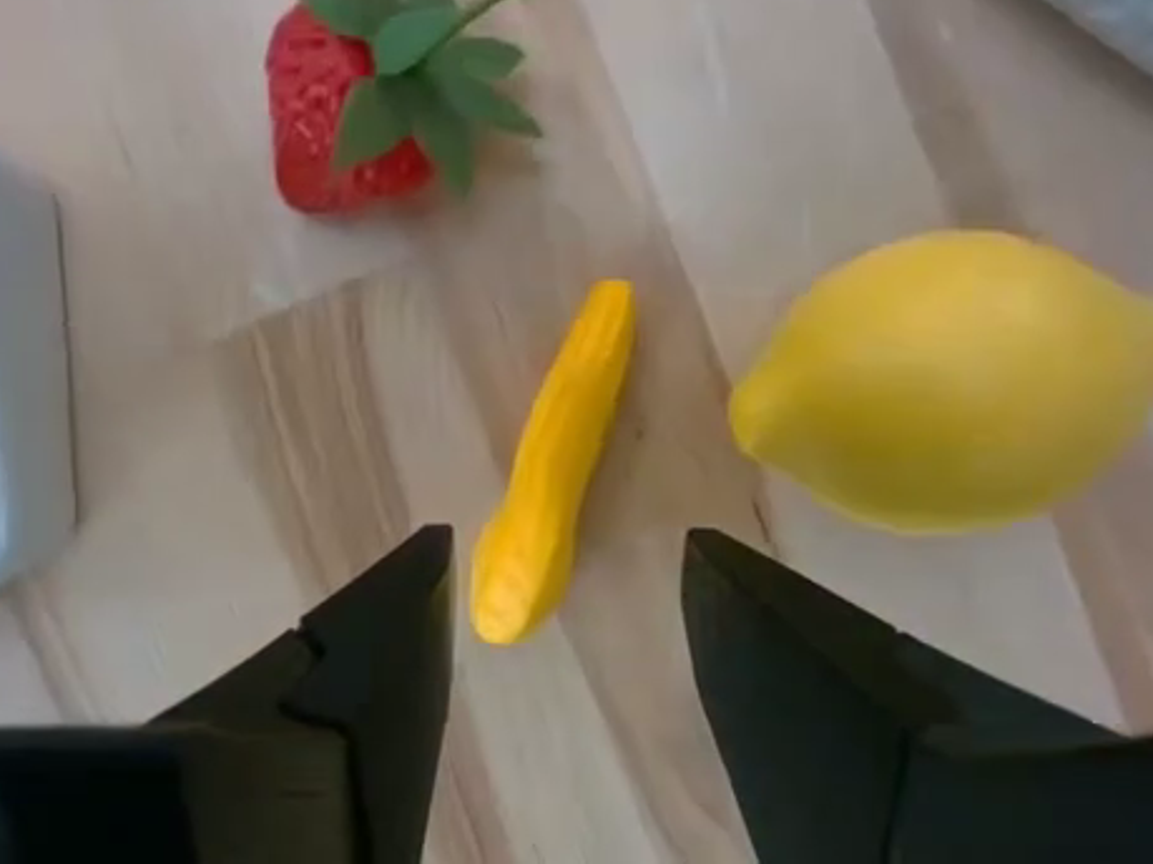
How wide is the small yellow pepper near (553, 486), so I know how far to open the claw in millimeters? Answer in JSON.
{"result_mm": 14}
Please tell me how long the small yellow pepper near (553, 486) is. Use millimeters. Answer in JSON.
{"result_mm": 64}
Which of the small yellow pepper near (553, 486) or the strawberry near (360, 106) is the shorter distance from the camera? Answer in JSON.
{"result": "strawberry"}
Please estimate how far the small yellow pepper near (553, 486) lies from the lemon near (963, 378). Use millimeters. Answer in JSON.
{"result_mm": 62}
